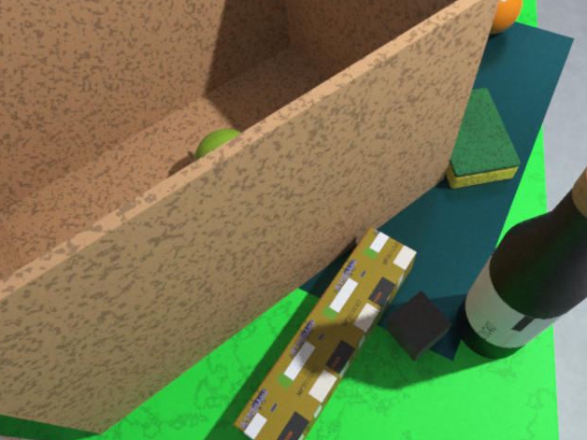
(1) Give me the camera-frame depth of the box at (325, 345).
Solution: About 383 mm.
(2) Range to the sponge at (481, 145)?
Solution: About 468 mm.
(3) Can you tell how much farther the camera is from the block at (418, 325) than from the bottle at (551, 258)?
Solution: About 126 mm.
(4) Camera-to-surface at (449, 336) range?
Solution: About 411 mm.
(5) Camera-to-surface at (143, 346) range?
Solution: About 341 mm.
